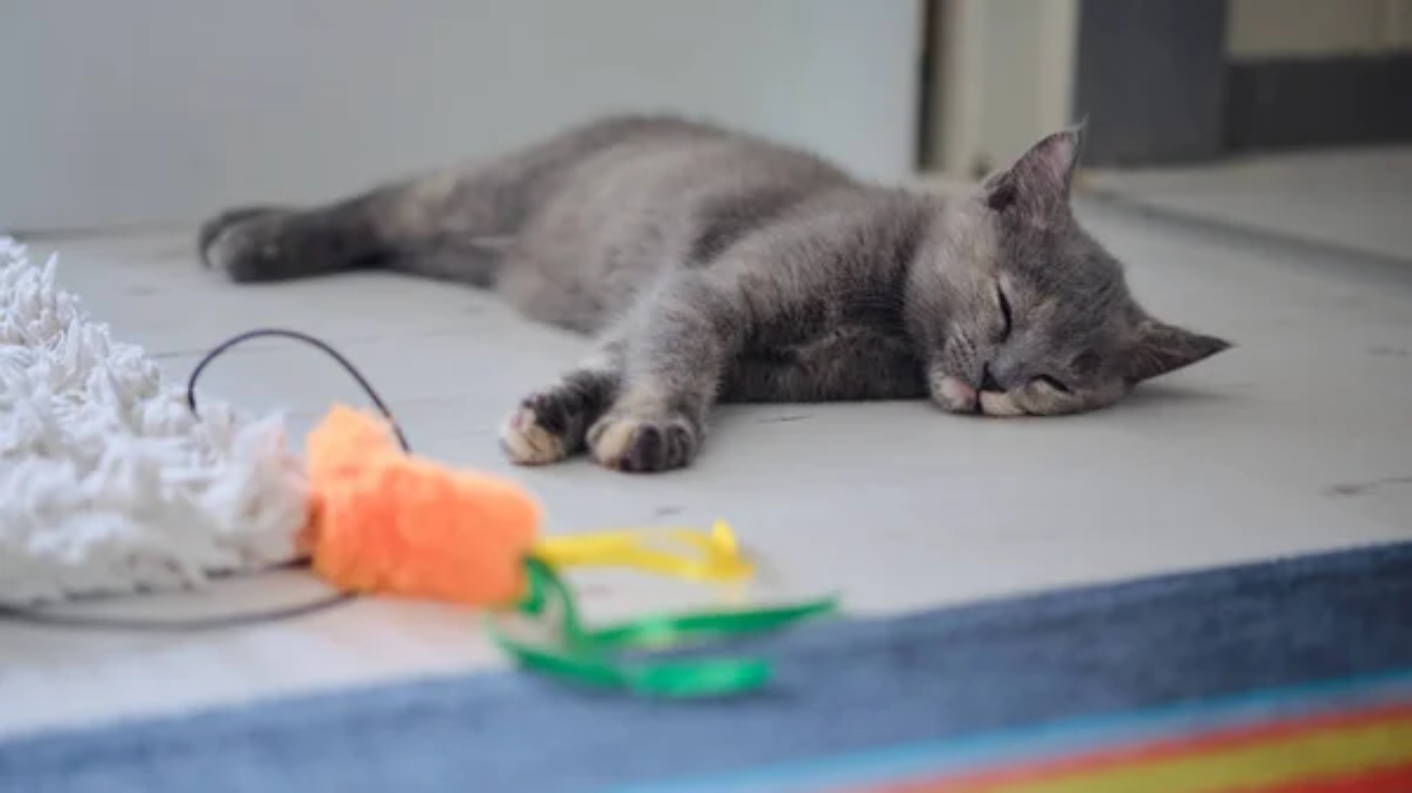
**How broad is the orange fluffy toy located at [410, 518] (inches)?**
Something like 1.7 in.

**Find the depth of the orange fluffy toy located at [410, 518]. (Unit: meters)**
Somewhere near 0.765 m.

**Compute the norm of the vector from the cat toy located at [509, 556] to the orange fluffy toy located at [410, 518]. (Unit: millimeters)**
I get 33 mm.

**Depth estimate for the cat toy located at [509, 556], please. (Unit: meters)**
About 0.763 m from the camera.

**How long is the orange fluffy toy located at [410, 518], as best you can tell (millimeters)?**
My estimate is 74 mm.

